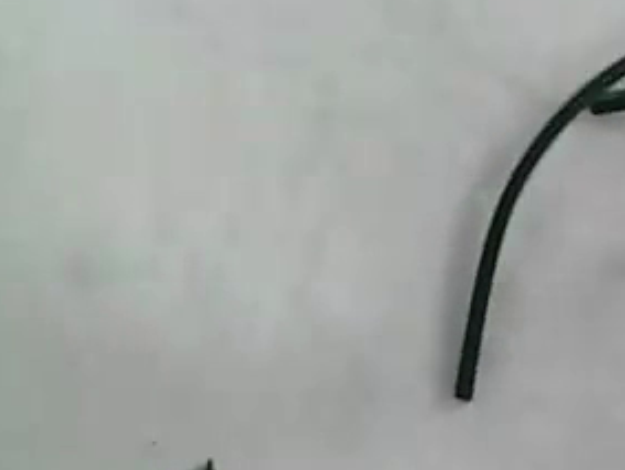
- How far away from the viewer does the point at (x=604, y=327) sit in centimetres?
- The camera is 17.6 centimetres from the point at (x=604, y=327).
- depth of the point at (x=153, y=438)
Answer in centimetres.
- 17.5 centimetres from the camera.
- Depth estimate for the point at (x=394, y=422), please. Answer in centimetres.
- The depth is 17.4 centimetres.
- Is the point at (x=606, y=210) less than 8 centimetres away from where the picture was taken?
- No
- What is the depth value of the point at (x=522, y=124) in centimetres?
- Looks like 18.8 centimetres.
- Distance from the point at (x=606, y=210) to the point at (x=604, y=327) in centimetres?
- Close to 2.2 centimetres.
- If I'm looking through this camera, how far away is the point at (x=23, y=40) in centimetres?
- Estimated at 20.0 centimetres.
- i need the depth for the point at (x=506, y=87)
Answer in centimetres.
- Depth: 19.1 centimetres.
